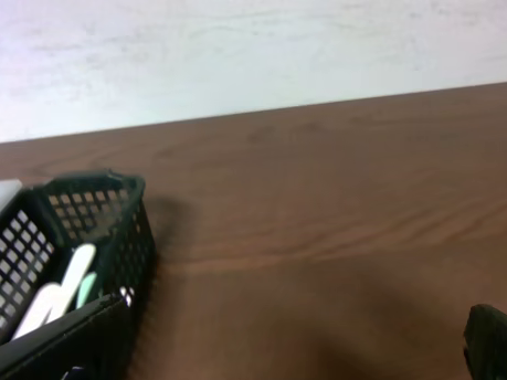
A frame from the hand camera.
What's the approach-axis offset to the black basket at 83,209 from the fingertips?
About 24.9 centimetres.
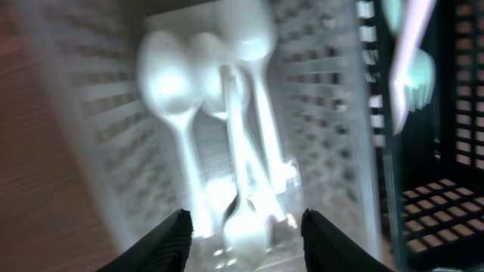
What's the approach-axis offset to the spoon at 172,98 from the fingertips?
About 10.6 centimetres.
